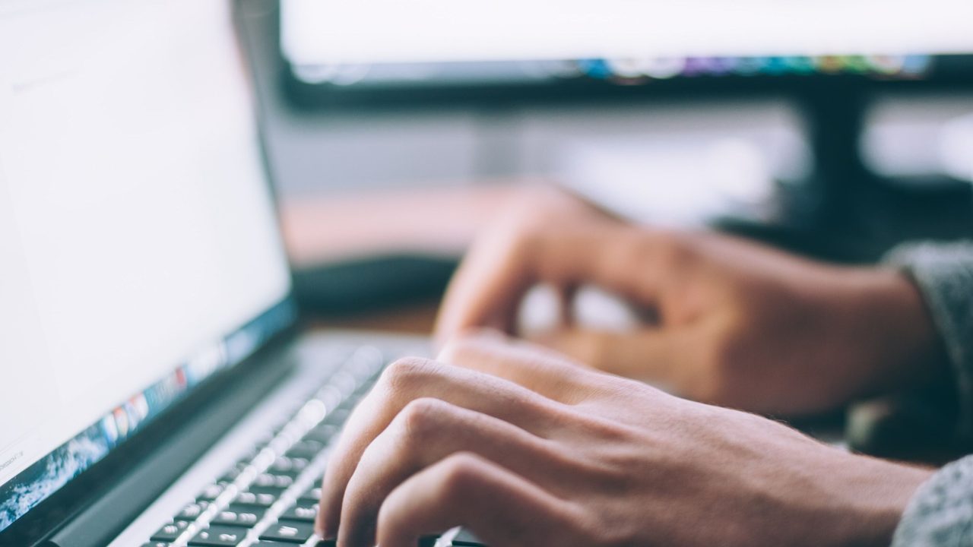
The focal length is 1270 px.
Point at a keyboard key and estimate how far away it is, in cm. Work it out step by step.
Position in the image: (219, 536)
Edges: (190, 540), (245, 533)
Size in pixels = sqrt((245 - 190)^2 + (540 - 533)^2) = 55 px
Real size: about 1.6 cm
Distance = focal length * real size / size in pixels = 1270 * 1.6 / 55 = 36.9 cm
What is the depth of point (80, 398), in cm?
37.8
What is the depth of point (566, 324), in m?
0.517
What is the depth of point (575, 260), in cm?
51.9
